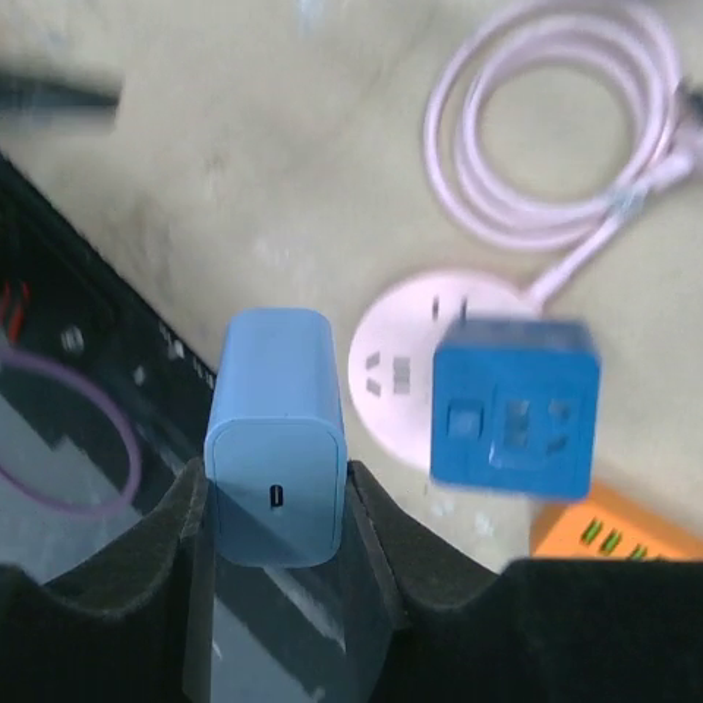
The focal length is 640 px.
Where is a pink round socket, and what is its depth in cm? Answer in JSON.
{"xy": [409, 315], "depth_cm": 30.2}
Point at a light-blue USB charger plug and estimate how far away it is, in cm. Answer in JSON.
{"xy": [276, 445], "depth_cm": 12.1}
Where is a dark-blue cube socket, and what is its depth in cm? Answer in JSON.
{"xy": [517, 366], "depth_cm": 23.3}
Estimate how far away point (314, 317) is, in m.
0.153
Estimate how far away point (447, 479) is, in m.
0.253
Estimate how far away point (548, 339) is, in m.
0.244
